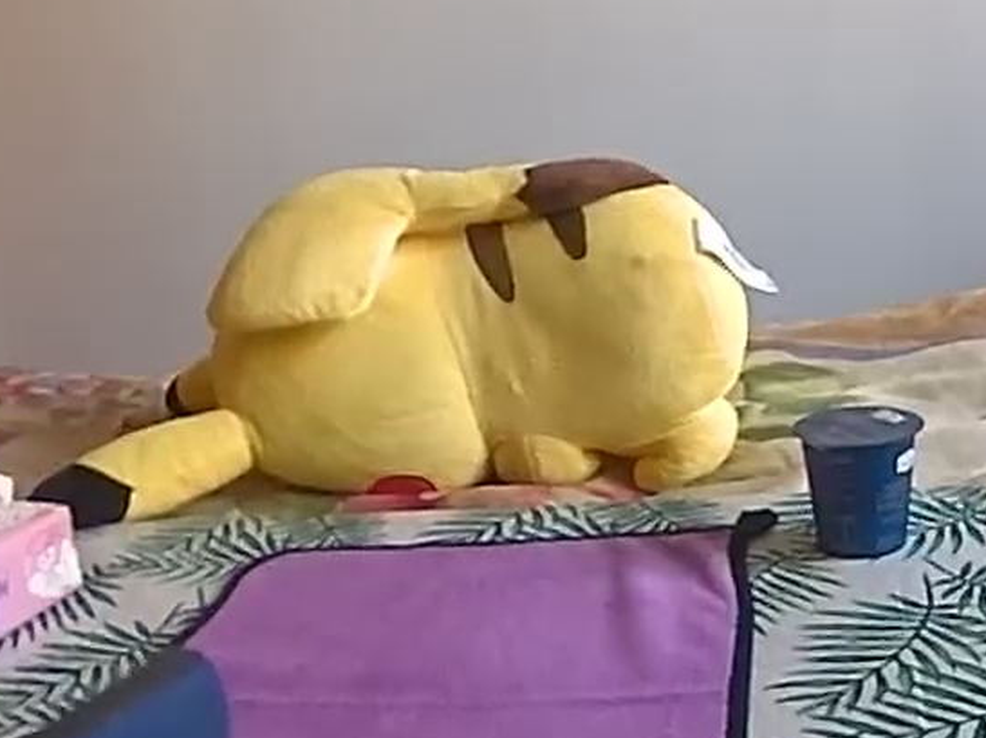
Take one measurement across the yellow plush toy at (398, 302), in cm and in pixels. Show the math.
Real size: about 21.3 cm
Edge pixels: (390, 169), (410, 475)
Apparent size = sqrt((410 - 390)^2 + (475 - 169)^2) = 307 px
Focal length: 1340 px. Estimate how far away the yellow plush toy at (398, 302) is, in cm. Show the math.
Depth = focal length * real size / apparent size = 1340 * 21.3 / 307 = 93.0 cm
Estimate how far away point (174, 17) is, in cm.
189.3
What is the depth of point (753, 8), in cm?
181.4
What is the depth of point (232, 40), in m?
1.90
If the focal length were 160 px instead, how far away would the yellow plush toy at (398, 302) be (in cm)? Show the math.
Depth = focal length * real size / apparent size = 160 * 21.3 / 307 = 11.1 cm
